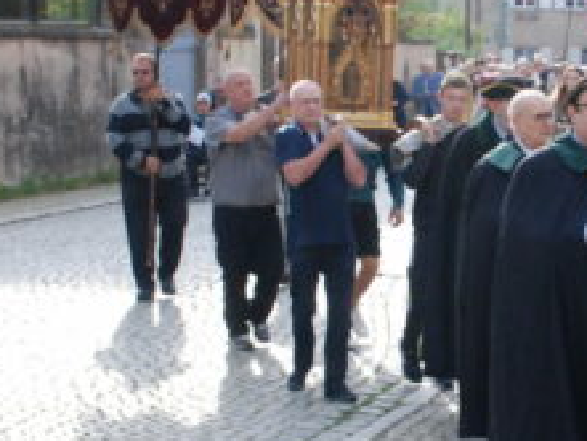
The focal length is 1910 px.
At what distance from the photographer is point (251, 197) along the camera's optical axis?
41.8 ft

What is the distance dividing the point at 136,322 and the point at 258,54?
2646cm

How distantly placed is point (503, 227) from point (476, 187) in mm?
1050

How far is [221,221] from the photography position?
12745mm

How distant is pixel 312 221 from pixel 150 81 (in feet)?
14.9

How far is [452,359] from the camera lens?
10.7 meters

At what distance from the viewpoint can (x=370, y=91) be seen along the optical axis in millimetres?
15379

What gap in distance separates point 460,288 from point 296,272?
6.88ft

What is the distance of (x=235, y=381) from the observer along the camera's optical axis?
11.5 m

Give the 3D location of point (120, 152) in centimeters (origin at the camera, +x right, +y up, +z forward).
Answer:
(-134, 53, 1513)

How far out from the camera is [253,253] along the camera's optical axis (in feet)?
42.1

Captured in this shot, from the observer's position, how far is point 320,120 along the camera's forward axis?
446 inches

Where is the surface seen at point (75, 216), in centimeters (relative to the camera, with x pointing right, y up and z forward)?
(-265, 5, 2367)

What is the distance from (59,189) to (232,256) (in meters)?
15.4

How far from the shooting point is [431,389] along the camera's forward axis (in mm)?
11313

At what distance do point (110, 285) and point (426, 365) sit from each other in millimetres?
5986

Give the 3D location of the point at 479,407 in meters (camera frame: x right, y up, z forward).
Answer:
(0.88, -0.89, 9.01)

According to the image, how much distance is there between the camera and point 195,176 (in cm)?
2648
